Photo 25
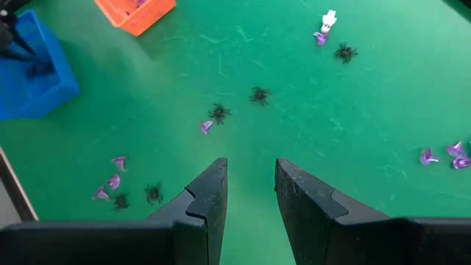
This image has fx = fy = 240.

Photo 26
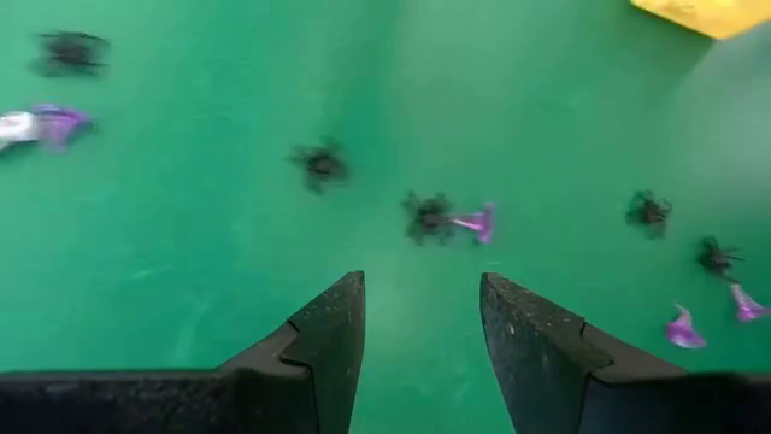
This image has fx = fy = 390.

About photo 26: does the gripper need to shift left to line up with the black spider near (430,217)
No
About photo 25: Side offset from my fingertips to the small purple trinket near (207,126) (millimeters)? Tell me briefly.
It comes to 51 mm to the left.
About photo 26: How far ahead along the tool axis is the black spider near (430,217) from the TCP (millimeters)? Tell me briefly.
117 mm or so.
